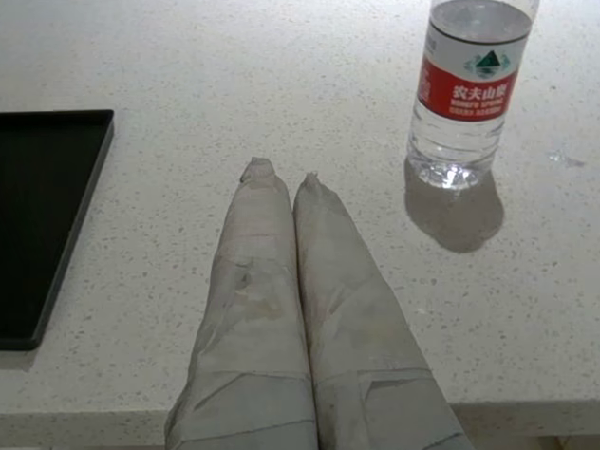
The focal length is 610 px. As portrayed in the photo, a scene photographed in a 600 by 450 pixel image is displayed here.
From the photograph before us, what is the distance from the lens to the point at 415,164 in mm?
462

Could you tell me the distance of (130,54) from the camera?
0.595 meters

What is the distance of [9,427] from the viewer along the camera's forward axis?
0.319 metres

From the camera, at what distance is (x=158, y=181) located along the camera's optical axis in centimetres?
45.5

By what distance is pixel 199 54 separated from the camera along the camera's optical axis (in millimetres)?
595

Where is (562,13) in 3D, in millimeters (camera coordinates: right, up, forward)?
(262, 212, 649)

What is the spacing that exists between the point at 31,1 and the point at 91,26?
0.372 feet

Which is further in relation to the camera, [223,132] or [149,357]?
[223,132]

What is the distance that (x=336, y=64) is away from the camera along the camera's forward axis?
58.1cm

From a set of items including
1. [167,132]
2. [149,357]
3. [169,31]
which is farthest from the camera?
[169,31]

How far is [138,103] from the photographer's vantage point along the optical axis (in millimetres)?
530

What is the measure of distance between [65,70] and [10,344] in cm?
32.8

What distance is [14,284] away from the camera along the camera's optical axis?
1.228 ft

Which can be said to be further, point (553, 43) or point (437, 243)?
point (553, 43)

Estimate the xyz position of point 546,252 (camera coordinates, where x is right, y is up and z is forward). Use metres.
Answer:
(0.157, -0.018, 0.410)

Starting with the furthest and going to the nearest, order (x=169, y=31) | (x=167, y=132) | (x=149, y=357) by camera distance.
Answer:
(x=169, y=31), (x=167, y=132), (x=149, y=357)

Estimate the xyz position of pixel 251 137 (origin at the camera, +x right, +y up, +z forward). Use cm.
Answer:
(-4.2, 7.0, 49.6)

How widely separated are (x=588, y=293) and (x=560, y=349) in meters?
0.050

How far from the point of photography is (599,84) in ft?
1.809

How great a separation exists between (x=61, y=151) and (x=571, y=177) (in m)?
0.390

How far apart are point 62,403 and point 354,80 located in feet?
1.228

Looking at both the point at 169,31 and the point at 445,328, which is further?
the point at 169,31

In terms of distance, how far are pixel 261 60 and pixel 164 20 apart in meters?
0.141
